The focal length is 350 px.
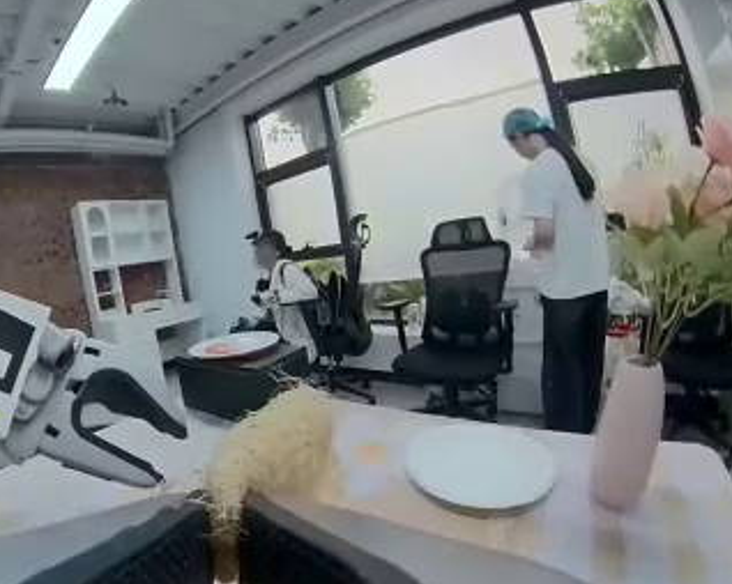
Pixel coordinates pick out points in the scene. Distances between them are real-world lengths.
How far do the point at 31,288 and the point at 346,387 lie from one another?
2.854m

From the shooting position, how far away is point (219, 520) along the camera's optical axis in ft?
0.273

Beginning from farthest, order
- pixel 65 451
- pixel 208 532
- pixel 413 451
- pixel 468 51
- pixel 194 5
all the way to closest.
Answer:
pixel 468 51, pixel 194 5, pixel 413 451, pixel 65 451, pixel 208 532

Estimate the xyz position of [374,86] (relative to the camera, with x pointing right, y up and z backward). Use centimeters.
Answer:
(15.3, 165.9, -274.5)

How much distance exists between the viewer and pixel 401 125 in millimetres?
2715

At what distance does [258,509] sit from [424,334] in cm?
216.6

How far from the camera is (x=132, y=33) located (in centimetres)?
179.3

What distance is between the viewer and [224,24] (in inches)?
83.99

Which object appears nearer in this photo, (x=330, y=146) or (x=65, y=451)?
(x=65, y=451)

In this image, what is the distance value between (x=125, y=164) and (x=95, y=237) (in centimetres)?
102.6

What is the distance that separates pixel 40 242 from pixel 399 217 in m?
3.155

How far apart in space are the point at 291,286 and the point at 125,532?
6.898ft

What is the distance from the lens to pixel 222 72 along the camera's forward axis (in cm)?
276.3

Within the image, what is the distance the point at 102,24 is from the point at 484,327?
8.740ft

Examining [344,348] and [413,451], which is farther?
[344,348]

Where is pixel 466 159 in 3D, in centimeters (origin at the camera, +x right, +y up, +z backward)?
(74.6, 93.4, -257.5)

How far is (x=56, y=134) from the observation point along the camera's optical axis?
2.114m

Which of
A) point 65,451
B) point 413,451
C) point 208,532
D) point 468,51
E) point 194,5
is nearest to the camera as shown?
point 208,532

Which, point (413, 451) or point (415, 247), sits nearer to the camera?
point (413, 451)

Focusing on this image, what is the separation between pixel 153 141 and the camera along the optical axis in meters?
3.012

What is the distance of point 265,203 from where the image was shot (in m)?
3.341

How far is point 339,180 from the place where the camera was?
116.75 inches

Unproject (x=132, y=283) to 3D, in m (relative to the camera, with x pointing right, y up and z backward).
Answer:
(-2.278, 0.122, -2.914)
